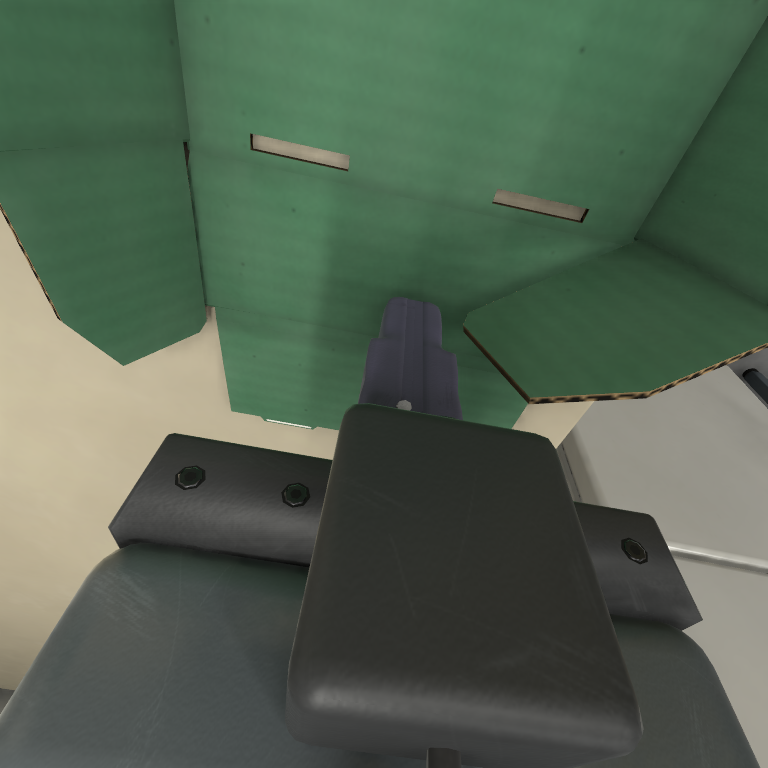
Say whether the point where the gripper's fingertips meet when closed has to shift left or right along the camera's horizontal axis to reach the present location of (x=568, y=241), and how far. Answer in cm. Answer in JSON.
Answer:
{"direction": "right", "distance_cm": 5.6}

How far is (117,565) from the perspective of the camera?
0.055 metres

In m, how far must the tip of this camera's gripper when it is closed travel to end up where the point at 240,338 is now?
0.076

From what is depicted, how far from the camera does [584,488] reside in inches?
27.55

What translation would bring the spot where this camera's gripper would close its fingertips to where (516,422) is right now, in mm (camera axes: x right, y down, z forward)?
(59, 41, 48)

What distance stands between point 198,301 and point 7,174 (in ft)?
0.229

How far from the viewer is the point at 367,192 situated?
0.135 m

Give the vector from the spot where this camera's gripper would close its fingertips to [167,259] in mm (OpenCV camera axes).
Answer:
(-86, -23, -14)

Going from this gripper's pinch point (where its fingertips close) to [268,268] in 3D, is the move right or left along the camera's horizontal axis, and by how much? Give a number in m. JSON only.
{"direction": "left", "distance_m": 0.054}

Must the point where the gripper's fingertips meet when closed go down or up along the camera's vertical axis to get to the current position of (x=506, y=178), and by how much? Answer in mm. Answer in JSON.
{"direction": "up", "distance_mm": 45}

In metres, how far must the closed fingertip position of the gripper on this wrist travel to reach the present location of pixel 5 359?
0.205

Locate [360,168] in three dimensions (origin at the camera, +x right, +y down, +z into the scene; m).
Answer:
(-0.008, -0.070, 0.131)

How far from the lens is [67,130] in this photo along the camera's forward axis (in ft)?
0.335

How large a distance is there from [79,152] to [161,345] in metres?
0.070

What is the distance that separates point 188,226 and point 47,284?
0.156 ft

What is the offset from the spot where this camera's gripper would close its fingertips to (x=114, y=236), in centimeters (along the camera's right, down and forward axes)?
(-9.2, -2.5, -3.3)

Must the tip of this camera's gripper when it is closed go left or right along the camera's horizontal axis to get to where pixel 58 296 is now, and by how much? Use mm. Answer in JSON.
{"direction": "left", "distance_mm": 106}

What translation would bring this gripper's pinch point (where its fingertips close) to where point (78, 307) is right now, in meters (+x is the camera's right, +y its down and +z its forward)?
(-0.105, -0.003, -0.031)

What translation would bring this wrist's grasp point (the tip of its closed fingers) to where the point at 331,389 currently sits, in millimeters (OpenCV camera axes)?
(-35, 24, 38)

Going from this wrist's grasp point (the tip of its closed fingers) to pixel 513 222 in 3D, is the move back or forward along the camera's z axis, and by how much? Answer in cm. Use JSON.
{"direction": "back", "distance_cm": 1.8}
